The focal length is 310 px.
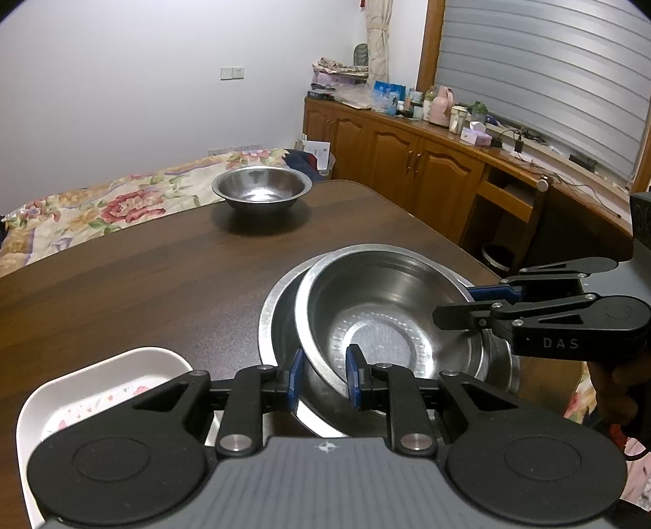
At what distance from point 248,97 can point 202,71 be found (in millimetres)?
398

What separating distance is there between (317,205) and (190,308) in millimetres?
249

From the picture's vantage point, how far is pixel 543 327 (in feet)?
0.391

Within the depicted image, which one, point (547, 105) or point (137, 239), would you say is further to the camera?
point (547, 105)

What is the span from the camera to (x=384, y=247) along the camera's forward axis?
222 mm

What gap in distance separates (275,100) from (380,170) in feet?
3.348

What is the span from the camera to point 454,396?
0.078 m

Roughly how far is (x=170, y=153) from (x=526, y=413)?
2227 mm

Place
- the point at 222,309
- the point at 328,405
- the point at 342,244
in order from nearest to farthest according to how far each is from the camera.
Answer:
1. the point at 328,405
2. the point at 222,309
3. the point at 342,244

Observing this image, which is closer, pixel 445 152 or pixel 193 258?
pixel 193 258

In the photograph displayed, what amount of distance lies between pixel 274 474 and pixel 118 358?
0.178 metres

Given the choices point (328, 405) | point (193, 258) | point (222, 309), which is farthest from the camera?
point (193, 258)

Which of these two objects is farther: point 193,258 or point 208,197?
point 208,197

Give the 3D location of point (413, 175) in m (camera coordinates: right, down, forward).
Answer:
(0.450, -0.463, 1.492)

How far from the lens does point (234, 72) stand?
5.705 ft

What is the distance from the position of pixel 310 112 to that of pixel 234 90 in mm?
596

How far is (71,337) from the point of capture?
0.661ft

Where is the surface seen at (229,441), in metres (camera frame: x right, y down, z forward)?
(-0.022, 0.040, 0.059)

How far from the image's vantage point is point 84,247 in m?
0.310

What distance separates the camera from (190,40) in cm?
143.8

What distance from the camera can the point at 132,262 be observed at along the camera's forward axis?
295mm

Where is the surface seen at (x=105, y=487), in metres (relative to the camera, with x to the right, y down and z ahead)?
(-0.043, 0.042, 0.035)

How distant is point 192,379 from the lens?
0.297 ft
